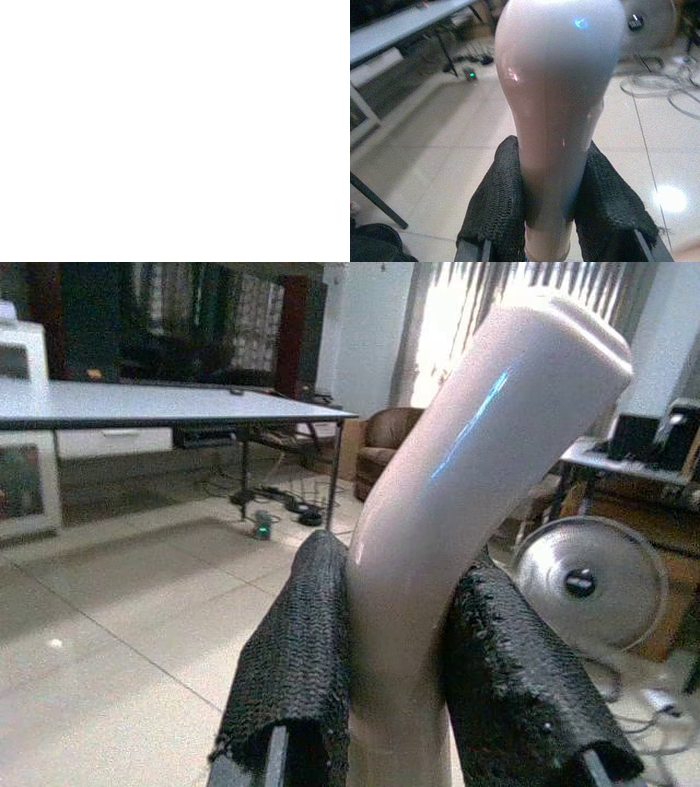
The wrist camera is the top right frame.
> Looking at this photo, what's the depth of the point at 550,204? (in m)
Depth: 0.069 m.
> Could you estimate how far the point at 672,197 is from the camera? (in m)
Estimated at 0.812 m.
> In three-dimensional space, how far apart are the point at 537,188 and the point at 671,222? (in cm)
Roughly 89.0 cm.
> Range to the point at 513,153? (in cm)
About 7.2 cm.
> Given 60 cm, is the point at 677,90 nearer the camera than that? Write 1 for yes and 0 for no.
0
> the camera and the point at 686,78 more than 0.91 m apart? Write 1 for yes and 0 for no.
1
